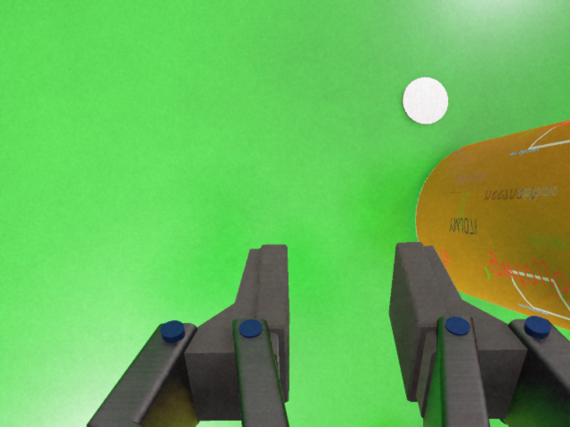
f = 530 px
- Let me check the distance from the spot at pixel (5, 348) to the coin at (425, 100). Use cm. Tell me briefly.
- The distance of the spot at pixel (5, 348) from the coin at (425, 100) is about 19.5 cm.
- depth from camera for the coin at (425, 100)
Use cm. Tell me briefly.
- Measured from the camera, the coin at (425, 100) is 22.3 cm away.
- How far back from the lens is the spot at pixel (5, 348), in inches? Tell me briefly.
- Relative to the camera, the spot at pixel (5, 348) sits at a depth of 8.1 in.
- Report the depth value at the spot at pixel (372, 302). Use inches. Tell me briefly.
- From where the picture was taken, the spot at pixel (372, 302) is about 8.8 in away.
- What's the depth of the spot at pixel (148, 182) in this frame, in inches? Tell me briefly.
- The spot at pixel (148, 182) appears at a camera distance of 8.3 in.
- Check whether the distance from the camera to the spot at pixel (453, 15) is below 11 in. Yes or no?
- Yes.
